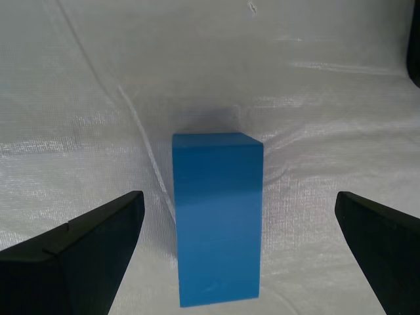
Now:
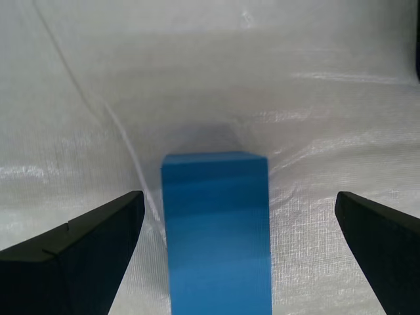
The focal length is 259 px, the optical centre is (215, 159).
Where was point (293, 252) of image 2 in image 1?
[281, 222]
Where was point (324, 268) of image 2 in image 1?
[307, 236]
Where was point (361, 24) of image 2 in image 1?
[360, 16]
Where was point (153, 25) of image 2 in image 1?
[163, 12]
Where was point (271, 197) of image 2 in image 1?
[265, 175]
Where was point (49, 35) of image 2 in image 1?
[66, 19]
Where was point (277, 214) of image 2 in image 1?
[269, 189]
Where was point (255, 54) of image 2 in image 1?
[258, 43]
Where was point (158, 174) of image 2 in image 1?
[165, 152]
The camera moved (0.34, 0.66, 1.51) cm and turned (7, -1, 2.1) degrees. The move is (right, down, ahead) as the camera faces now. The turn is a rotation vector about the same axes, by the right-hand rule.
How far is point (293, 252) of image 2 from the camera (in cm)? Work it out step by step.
Same point in image 1: (281, 222)
Lens distortion: small
With the camera's turn undone = (281, 222) rotated by (-7, 1, -2.1) degrees = (291, 254)
Parallax in x = 291 - 293 = -2 px, too small to triangulate
Depth by eye: about 14.4 cm
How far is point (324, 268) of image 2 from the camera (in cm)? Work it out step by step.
Same point in image 1: (307, 236)
Lens distortion: small
With the camera's turn undone = (307, 236) rotated by (-7, 1, -2.1) degrees = (320, 269)
Parallax in x = 320 - 324 = -4 px, too small to triangulate
Depth by eye: about 14.8 cm
